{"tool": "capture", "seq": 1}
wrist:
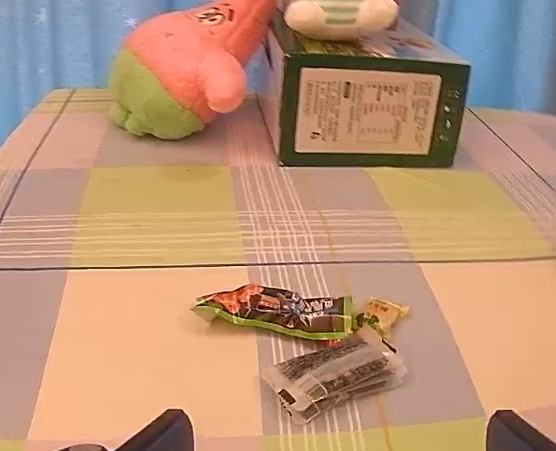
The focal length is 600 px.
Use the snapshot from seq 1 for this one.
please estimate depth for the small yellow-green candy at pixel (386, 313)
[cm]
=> Approx. 42.8 cm
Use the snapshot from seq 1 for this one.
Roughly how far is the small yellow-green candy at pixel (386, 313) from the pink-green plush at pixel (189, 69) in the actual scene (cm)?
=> Approx. 35.2 cm
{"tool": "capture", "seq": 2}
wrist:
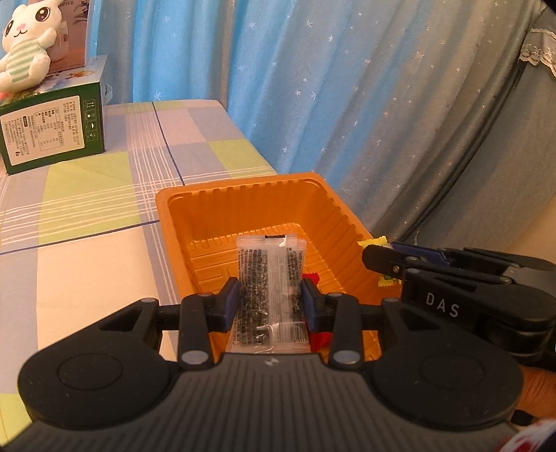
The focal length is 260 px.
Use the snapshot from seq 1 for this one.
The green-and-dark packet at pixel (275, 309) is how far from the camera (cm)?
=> Approx. 40.8 cm
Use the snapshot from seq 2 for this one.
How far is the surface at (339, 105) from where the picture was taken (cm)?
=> Approx. 75.6 cm
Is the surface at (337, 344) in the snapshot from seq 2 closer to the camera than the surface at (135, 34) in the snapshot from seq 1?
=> Yep
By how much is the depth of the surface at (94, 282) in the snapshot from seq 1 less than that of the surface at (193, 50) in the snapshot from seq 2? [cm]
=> 10.5 cm
